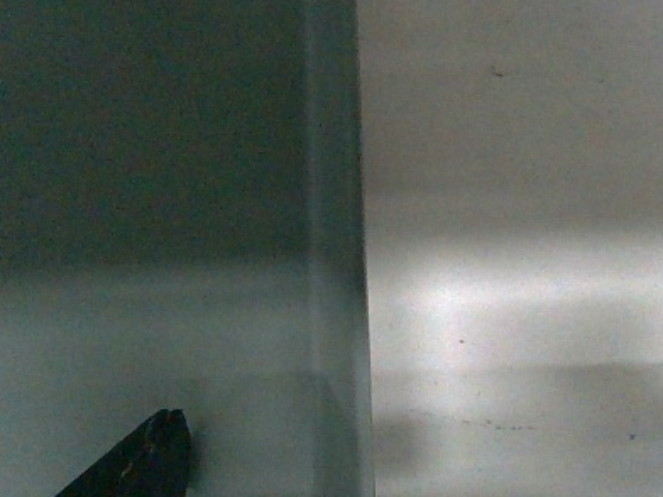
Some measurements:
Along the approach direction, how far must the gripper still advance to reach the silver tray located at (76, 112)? 0.04 m
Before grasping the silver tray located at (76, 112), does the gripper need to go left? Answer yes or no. yes
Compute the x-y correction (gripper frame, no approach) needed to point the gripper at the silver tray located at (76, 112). left: 0.06 m and up: 0.04 m
